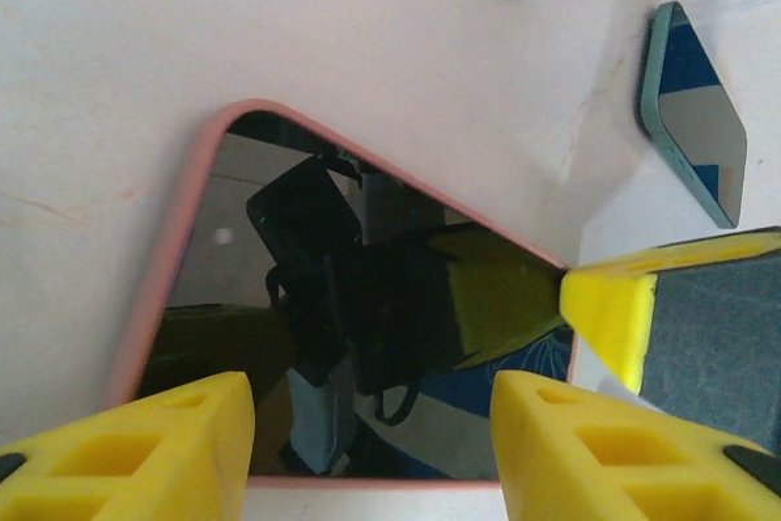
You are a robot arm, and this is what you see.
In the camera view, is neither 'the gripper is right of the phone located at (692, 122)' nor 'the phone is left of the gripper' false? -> no
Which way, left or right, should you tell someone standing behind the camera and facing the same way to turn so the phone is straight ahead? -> right
